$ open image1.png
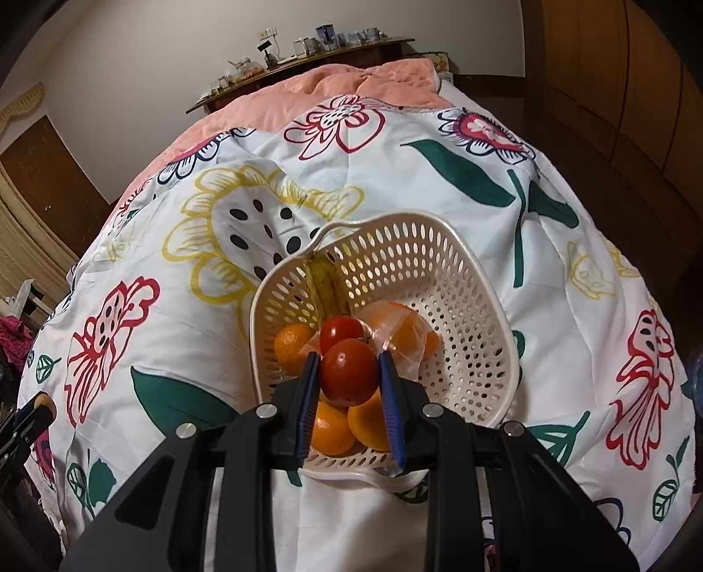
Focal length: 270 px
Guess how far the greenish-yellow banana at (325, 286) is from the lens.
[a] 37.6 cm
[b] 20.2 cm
b

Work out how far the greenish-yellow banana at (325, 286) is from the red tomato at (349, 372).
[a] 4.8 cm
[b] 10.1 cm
b

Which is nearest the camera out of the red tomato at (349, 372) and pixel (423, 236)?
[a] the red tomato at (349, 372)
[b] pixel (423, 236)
a

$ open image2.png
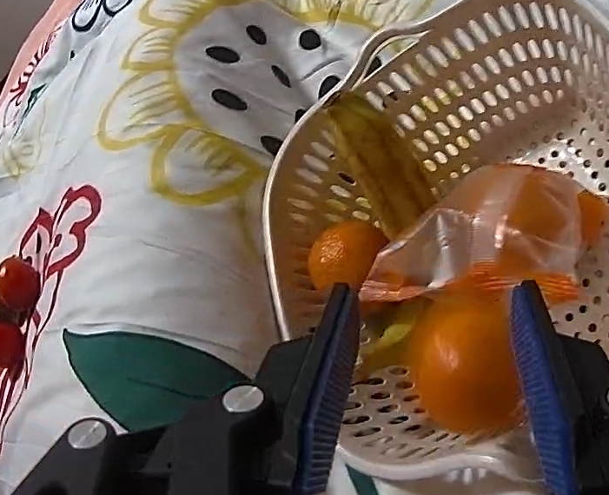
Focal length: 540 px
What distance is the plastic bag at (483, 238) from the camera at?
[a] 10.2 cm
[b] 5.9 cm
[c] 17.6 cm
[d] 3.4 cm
c

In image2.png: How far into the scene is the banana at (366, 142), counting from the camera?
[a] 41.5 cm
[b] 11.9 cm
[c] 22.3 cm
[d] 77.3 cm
c

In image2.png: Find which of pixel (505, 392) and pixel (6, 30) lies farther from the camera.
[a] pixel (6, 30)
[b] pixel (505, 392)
a

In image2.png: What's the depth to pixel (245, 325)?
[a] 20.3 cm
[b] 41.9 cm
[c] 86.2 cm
a

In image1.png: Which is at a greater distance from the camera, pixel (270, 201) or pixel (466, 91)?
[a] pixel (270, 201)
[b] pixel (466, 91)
b

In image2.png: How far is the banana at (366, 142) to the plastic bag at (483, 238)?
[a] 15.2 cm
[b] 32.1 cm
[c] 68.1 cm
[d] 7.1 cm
d

